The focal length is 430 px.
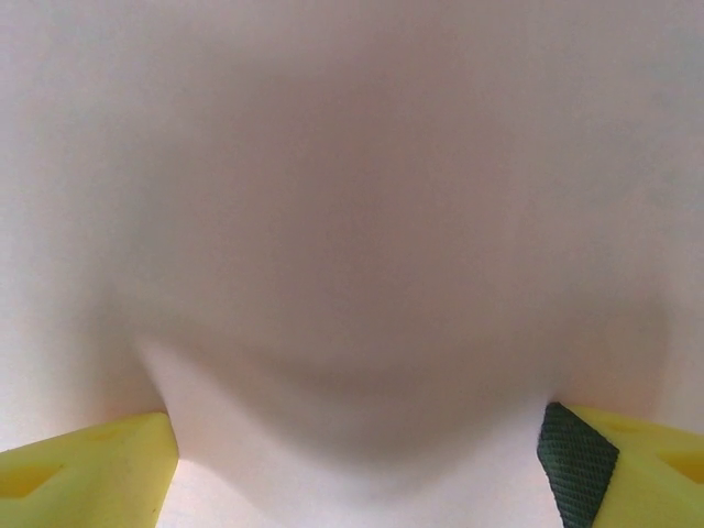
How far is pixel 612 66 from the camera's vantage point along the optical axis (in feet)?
0.22

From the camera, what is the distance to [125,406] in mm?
88

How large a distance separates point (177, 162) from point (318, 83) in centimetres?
2.7

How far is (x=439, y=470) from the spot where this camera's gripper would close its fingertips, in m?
0.02

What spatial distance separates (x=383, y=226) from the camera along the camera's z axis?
0.246 ft

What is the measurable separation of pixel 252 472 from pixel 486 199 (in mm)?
76

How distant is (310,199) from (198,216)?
20 mm

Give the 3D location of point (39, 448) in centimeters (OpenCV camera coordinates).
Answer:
(-5.4, 3.1, 7.2)

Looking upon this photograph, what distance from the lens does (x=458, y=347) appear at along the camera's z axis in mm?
84

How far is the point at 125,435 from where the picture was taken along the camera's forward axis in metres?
0.08

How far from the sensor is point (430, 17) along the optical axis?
0.06 metres

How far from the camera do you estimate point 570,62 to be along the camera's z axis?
6.6 cm

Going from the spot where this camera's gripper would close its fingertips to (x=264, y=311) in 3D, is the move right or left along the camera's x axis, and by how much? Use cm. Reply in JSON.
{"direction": "left", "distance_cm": 1.8}

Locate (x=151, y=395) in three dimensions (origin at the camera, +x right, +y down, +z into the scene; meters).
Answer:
(-0.042, 0.027, 0.087)

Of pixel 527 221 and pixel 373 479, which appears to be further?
pixel 373 479

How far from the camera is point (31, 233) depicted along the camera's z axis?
75 millimetres

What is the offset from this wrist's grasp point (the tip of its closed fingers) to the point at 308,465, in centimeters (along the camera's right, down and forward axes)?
(-1.1, 0.9, 0.1)

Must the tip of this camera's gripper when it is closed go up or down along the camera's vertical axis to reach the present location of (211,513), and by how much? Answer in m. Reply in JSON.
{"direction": "down", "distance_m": 0.022}

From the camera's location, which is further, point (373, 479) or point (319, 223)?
point (373, 479)

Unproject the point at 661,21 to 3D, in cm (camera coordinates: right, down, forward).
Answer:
(4.6, -3.7, 6.4)

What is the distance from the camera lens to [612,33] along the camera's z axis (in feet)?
0.21

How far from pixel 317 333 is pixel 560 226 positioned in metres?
0.05

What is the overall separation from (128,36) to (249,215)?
32 millimetres

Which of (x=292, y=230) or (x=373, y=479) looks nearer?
(x=292, y=230)
